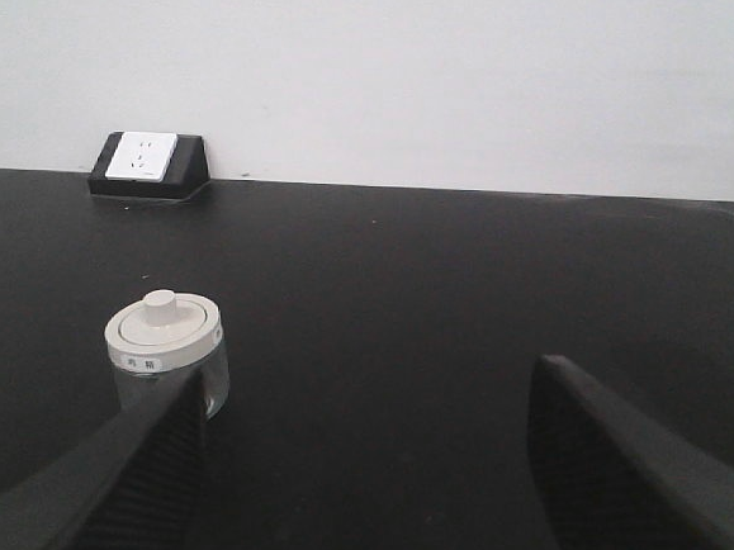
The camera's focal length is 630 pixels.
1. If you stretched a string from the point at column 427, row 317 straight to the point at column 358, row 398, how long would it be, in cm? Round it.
That's roughly 13 centimeters.
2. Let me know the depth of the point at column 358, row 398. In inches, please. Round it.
I'd estimate 20 inches.
